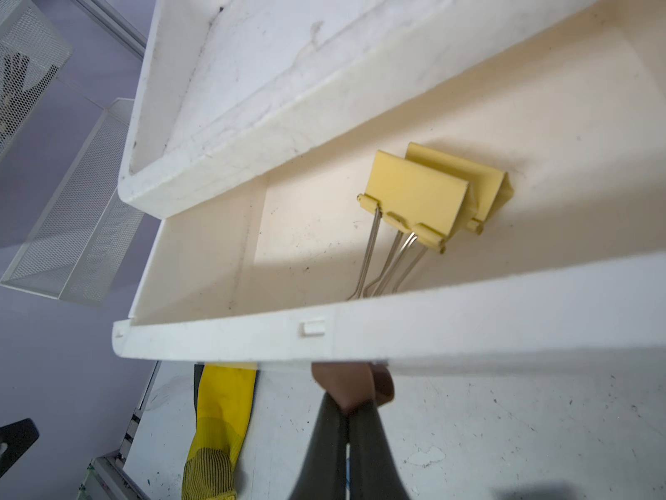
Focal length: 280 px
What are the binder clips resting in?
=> They are resting in an open, pale plastic drawer.
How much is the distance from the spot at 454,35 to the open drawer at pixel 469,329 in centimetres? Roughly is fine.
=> roughly 7 centimetres
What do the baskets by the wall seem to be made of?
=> They seem to be made of metal mesh.
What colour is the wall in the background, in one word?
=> Purple
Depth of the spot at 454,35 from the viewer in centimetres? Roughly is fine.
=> roughly 7 centimetres
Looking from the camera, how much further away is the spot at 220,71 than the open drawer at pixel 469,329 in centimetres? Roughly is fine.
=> roughly 11 centimetres
